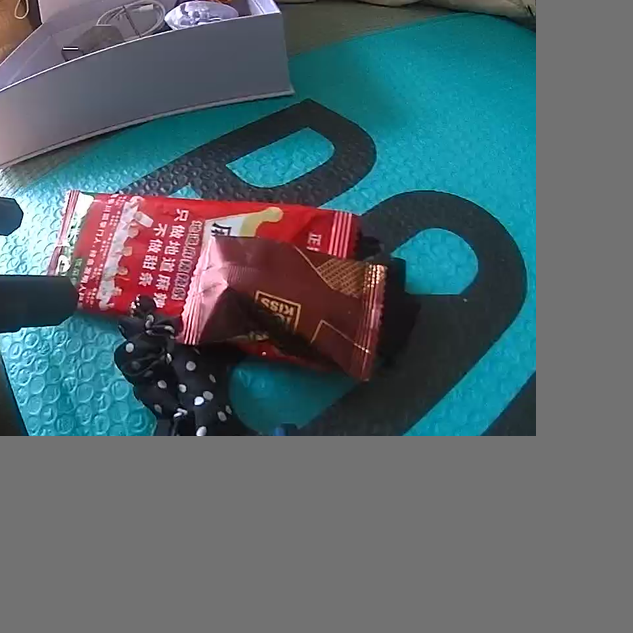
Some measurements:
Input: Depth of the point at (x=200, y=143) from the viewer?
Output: approximately 241 mm
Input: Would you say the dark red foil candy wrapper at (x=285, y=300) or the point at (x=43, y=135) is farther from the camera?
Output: the point at (x=43, y=135)
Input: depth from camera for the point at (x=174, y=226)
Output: approximately 162 mm
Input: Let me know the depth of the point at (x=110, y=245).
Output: approximately 165 mm
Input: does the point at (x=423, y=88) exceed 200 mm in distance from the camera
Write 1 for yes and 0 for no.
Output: 1
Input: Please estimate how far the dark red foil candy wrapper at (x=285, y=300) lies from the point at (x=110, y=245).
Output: approximately 83 mm
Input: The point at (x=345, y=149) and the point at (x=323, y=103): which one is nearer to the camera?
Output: the point at (x=345, y=149)
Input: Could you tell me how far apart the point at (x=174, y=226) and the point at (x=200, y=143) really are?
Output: approximately 92 mm
